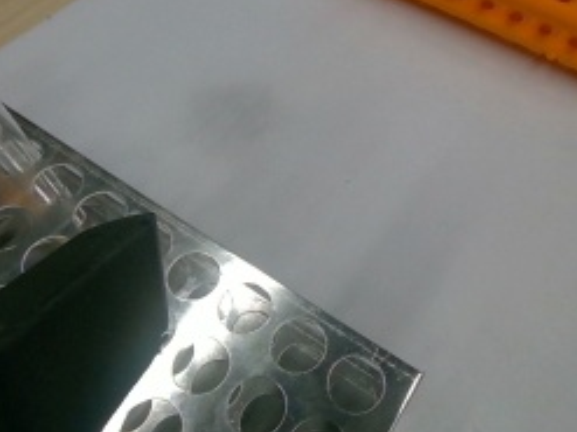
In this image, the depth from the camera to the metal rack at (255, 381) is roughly 17 cm.
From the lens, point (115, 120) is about 32 cm away.
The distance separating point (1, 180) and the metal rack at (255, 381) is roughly 13 cm.
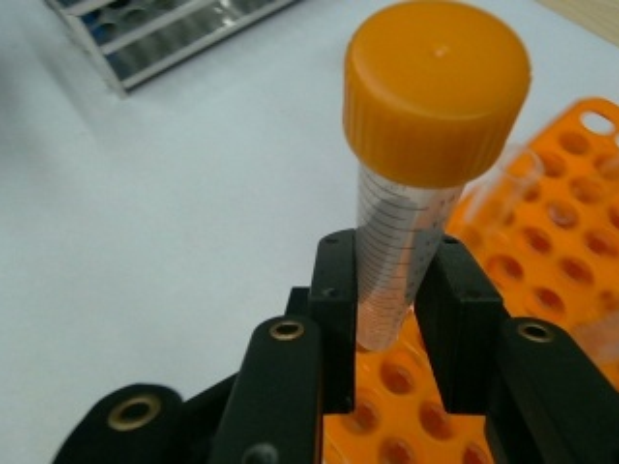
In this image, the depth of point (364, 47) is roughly 4 cm.
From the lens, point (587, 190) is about 20 cm away.
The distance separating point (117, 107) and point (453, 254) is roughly 32 cm.
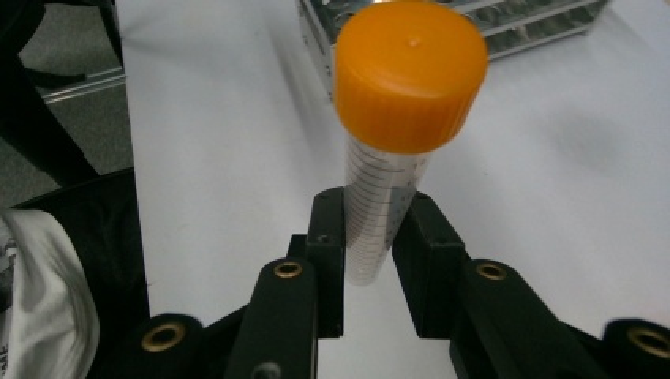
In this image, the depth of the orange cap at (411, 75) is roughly 4 cm.
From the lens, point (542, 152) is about 26 cm away.
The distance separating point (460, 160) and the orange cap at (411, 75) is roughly 24 cm.
